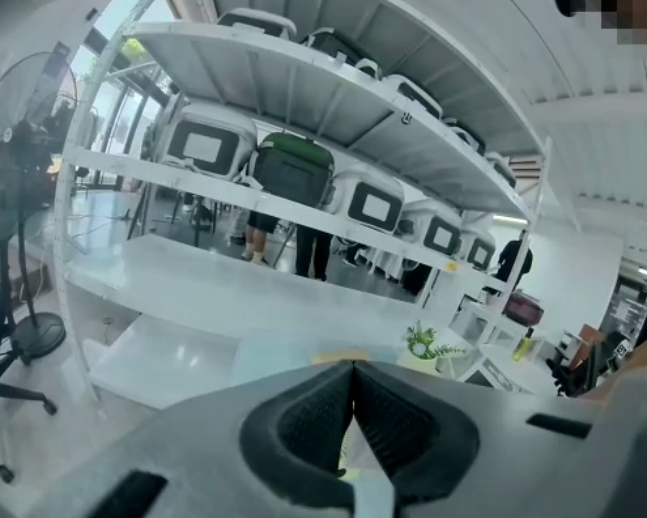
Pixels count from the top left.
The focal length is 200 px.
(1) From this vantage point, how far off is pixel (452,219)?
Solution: 81.7 centimetres
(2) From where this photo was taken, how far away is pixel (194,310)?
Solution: 55.6 centimetres
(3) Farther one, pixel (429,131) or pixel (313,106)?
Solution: pixel (313,106)
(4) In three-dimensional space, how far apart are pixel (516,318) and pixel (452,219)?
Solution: 133.0 centimetres
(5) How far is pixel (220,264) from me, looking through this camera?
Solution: 96.0 centimetres
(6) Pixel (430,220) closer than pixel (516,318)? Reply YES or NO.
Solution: YES
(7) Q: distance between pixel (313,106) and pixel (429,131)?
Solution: 48.3 centimetres
